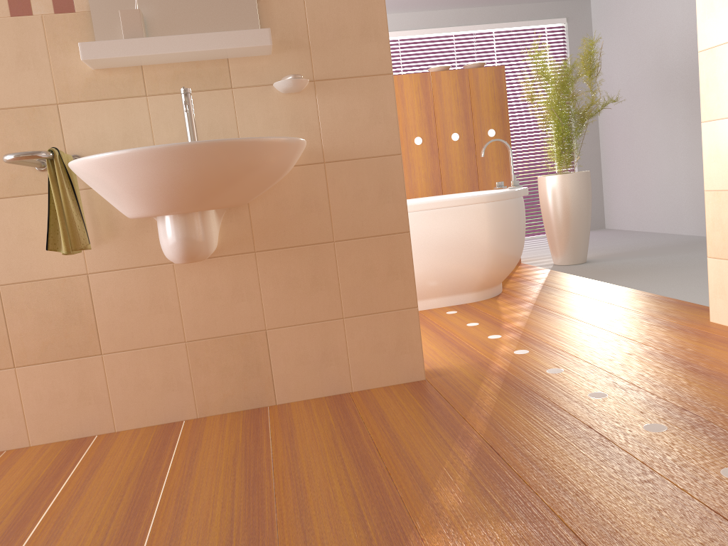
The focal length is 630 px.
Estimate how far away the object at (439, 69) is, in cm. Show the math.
Endpoints: (428, 69), (450, 66)
Physical size ~ 16.9 cm
Size in the image = sqrt((450 - 428)**2 + (69 - 66)**2) = 22 px
Depth = focal length * physical size / size in the image = 630 * 16.9 / 22 = 484.0 cm
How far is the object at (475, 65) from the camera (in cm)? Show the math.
Endpoints: (463, 66), (485, 64)
Physical size ~ 16.4 cm
Size in the image = sqrt((485 - 463)**2 + (66 - 64)**2) = 22 px
Depth = focal length * physical size / size in the image = 630 * 16.4 / 22 = 469.6 cm
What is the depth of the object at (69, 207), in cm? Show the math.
Endpoints: (68, 154), (67, 255)
Physical size ~ 29.2 cm
Size in the image = sqrt((68 - 67)**2 + (255 - 154)**2) = 101 px
Depth = focal length * physical size / size in the image = 630 * 29.2 / 101 = 182.1 cm
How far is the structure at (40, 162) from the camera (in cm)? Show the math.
Endpoints: (4, 155), (76, 159)
Physical size ~ 20.5 cm
Size in the image = sqrt((76 - 4)**2 + (159 - 155)**2) = 72 px
Depth = focal length * physical size / size in the image = 630 * 20.5 / 72 = 179.4 cm
